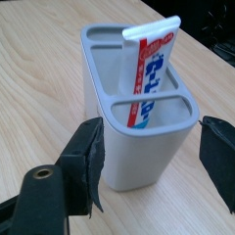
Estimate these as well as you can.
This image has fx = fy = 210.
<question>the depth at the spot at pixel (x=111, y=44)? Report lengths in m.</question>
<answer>0.208 m.</answer>
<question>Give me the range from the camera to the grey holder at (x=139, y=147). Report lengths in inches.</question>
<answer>6.6 in.</answer>
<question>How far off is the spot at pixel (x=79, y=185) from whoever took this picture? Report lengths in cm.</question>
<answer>7.1 cm.</answer>
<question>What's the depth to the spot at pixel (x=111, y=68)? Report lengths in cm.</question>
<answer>21.9 cm.</answer>
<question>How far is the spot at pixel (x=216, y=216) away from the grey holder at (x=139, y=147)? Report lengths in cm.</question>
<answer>13.8 cm.</answer>
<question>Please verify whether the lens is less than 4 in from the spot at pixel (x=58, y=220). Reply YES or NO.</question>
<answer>YES.</answer>
